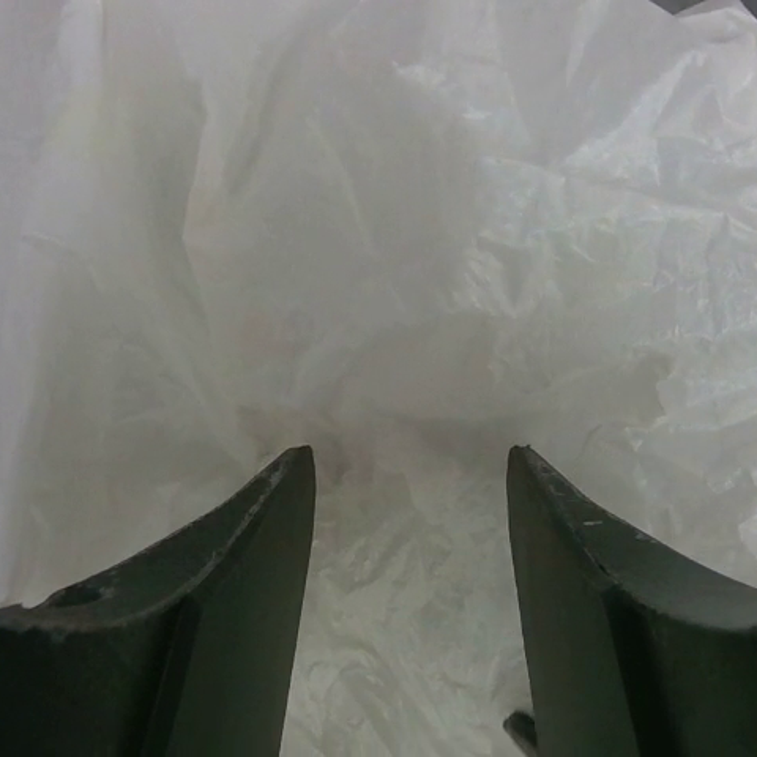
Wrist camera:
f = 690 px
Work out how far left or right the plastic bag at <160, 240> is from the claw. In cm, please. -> Something like 6.3 cm to the left.
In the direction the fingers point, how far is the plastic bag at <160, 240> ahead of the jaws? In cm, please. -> Roughly 5.6 cm ahead of the tips.
